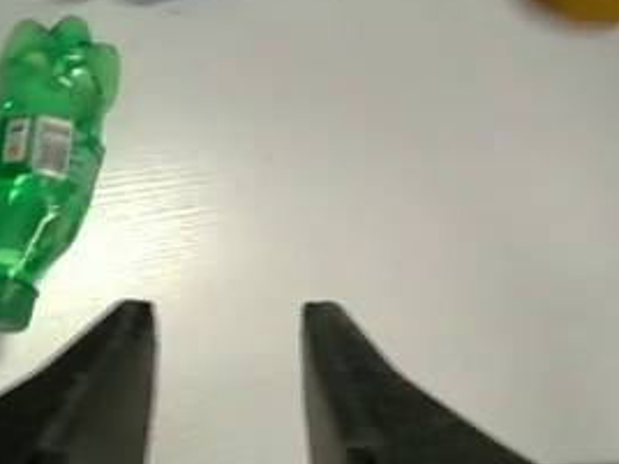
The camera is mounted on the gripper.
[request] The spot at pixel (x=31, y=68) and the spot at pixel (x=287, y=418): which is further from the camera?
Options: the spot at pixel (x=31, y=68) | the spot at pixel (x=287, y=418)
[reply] the spot at pixel (x=287, y=418)
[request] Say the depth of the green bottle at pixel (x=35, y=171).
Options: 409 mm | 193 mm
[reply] 409 mm
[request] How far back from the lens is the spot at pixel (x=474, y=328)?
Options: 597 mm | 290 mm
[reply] 597 mm
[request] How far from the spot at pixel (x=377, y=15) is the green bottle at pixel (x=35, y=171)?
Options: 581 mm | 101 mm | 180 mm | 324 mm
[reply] 324 mm
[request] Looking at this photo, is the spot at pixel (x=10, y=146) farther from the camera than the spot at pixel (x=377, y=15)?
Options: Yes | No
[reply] No
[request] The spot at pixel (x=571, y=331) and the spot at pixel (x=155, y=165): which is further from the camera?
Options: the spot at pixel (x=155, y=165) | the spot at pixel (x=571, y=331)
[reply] the spot at pixel (x=571, y=331)
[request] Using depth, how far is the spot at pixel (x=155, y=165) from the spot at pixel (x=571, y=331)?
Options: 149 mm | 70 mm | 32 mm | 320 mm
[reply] 320 mm
